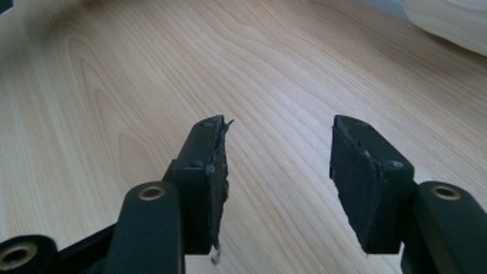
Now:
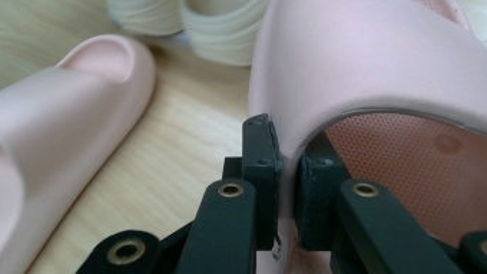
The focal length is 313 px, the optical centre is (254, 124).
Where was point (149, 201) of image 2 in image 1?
[301, 212]
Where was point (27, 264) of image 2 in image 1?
hidden
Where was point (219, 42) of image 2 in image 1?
out of view
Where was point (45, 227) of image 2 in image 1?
hidden
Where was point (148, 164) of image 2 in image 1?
[304, 158]
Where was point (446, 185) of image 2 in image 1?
out of view
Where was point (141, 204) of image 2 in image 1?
[288, 212]
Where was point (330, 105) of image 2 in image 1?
out of view
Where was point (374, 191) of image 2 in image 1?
on the gripper
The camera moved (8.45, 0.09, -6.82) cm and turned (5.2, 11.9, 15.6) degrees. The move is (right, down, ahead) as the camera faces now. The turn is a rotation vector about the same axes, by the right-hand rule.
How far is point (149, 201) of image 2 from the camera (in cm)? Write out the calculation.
In image 1: (301, 212)
Lens distortion: small
Corrected for the turn = (301, 212) rotated by (-5.2, -11.9, -15.6) degrees = (263, 234)
Shift in x = 263 − 149 = 114 px
Pixels from centre = 263 − 254 = 9 px
Depth = (focal length × move right − pixels from centre × move ahead) / shift = (313 × 8.45 − 9 × (-6.82)) / 114 = (2644.85 − (-61.38)) / 114 = 2706.23 / 114 = 23.7 cm
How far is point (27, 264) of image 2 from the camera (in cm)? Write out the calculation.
In image 1: hidden, so can't triangulate
Depth ≈ 23.1 cm
